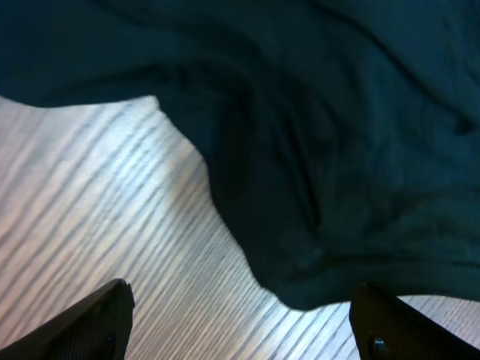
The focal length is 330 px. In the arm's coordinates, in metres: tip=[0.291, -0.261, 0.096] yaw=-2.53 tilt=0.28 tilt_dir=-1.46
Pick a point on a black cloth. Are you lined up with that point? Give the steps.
Black cloth: at (367, 110)
Going straight down, the gripper lands at: (220, 213)
Offset right in the picture ~ 0.078 m
Offset up in the picture ~ 0.056 m
Picture right, in the arm's axes = (cos(yaw), sin(yaw)) = (cos(-2.53), sin(-2.53)) = (-0.819, -0.574)
Picture up, in the arm's axes = (-sin(yaw), cos(yaw)) = (0.574, -0.819)
Move = offset right * picture right + offset up * picture up = 0.078 * (-0.819, -0.574) + 0.056 * (0.574, -0.819) = (-0.032, -0.091) m
Target = tip + move = (0.291, -0.261) + (-0.032, -0.091) = (0.259, -0.352) m
Length of the move = sqrt((-0.032)**2 + (-0.091)**2) = 0.096 m
Lined up (within 0.02 m)? 0.096 >= 0.02, so no
